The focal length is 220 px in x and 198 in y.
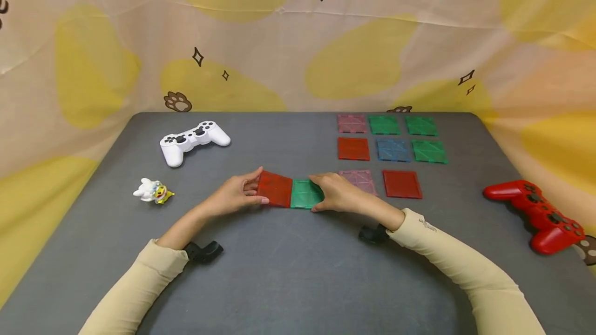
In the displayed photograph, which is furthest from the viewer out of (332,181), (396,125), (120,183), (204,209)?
(396,125)

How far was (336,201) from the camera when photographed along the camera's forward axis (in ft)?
1.262

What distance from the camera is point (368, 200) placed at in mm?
364

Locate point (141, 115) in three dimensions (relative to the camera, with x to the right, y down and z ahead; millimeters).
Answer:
(-457, -162, 627)

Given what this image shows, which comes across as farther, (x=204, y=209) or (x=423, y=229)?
(x=204, y=209)

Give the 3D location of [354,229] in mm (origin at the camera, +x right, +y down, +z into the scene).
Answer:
(106, 137, 436)

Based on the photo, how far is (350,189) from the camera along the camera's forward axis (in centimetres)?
38.5

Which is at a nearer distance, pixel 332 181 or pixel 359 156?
pixel 332 181

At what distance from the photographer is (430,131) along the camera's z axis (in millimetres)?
600

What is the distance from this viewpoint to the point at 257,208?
467 millimetres

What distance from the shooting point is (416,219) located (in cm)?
33.9

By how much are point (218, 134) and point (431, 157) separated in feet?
1.759

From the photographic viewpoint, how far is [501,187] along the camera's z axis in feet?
1.542

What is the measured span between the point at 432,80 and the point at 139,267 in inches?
29.06

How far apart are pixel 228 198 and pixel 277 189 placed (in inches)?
4.47

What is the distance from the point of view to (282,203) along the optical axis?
45.7 centimetres

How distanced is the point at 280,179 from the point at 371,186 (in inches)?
8.05

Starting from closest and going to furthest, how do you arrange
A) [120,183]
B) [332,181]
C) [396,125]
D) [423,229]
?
[423,229], [332,181], [120,183], [396,125]

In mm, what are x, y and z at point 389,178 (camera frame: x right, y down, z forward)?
(205, 28, 512)

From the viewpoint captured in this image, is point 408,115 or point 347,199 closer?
point 347,199

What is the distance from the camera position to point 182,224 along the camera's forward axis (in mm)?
344

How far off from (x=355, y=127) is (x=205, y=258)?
48.9cm

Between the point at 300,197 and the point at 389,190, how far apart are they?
0.199 metres
